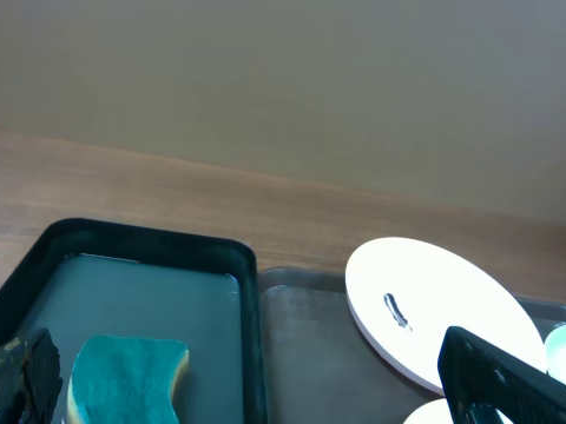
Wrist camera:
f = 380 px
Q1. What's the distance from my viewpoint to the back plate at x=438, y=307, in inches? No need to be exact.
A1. I'd say 16 in.

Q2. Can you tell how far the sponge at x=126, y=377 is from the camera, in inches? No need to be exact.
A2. 9 in.

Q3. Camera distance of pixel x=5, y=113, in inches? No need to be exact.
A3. Somewhere near 21 in.

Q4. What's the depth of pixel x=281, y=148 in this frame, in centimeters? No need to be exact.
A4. I'd estimate 62 cm.

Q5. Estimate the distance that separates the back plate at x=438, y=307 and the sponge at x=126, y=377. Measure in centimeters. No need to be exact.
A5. ~30 cm

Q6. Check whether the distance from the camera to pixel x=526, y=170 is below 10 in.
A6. no

